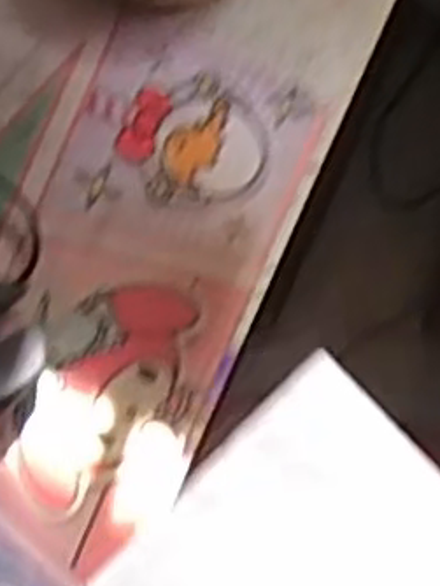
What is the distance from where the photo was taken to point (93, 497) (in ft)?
1.474

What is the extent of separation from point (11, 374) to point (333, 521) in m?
0.171

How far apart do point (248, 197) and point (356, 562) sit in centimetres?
18.4

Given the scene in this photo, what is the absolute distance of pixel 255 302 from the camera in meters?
0.460

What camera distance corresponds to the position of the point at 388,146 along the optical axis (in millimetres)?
1054

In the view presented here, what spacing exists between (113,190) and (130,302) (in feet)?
0.161

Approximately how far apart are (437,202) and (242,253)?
0.671 meters

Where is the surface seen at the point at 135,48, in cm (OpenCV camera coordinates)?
(-3.6, -10.5, 47.0)

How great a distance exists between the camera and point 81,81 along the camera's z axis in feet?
1.532

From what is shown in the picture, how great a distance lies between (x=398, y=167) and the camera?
3.485 feet

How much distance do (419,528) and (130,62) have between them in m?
0.243

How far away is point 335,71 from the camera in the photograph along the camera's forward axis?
464 millimetres

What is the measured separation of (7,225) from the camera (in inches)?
18.06

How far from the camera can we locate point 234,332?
1.504ft

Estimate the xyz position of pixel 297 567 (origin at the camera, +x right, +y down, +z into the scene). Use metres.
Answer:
(0.024, 0.086, 0.326)

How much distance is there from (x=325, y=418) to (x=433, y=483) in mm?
42

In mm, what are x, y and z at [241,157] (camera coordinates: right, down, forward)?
(9, -58, 463)

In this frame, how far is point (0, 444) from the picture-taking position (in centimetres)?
45.2
